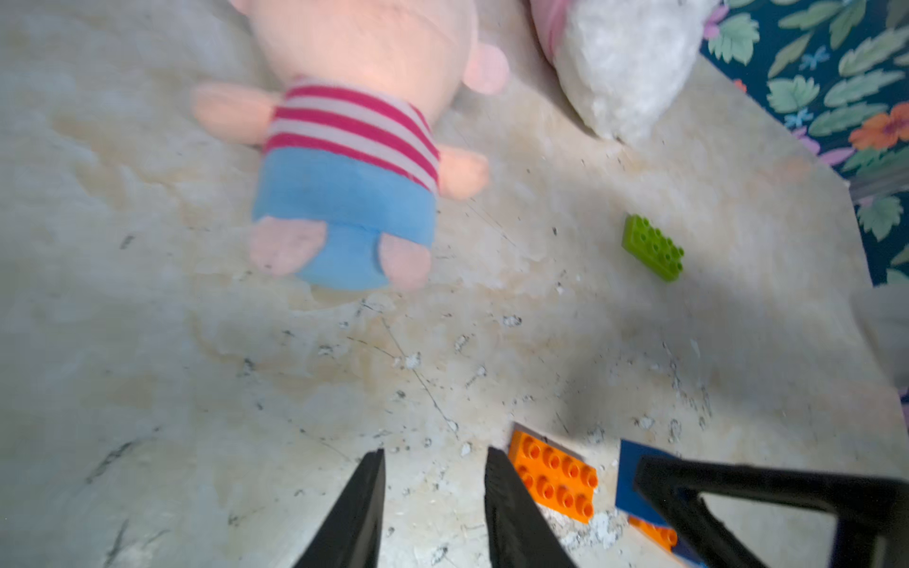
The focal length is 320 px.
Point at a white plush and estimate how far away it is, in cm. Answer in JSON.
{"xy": [626, 54], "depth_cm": 21.6}
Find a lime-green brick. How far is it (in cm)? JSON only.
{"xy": [645, 241], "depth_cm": 28.0}
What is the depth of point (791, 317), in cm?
38.6
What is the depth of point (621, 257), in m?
0.286
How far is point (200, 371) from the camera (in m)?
0.149
